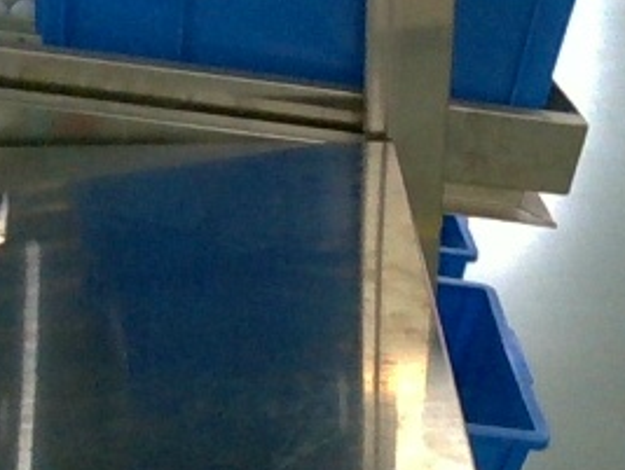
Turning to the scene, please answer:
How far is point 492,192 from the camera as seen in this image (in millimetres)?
869

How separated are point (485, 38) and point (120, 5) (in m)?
0.314

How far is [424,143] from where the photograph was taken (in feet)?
2.494

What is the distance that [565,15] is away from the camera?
0.803 meters

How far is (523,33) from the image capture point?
813mm

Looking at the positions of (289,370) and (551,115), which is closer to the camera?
(289,370)

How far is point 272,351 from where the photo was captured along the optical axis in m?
0.494

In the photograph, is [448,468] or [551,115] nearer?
[448,468]

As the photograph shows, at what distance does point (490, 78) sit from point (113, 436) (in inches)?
20.64

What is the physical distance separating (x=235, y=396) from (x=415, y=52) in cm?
36.4

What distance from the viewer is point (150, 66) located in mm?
786

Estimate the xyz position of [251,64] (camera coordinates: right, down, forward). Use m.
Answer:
(-0.054, -0.150, 0.837)

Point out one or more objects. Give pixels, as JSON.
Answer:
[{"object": "smaller blue bin", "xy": [488, 372]}]

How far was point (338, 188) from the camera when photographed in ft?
2.259

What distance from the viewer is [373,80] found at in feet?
2.432

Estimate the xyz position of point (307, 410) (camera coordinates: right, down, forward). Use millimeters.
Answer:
(-2, 85, 448)

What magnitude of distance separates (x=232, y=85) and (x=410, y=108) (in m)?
0.152
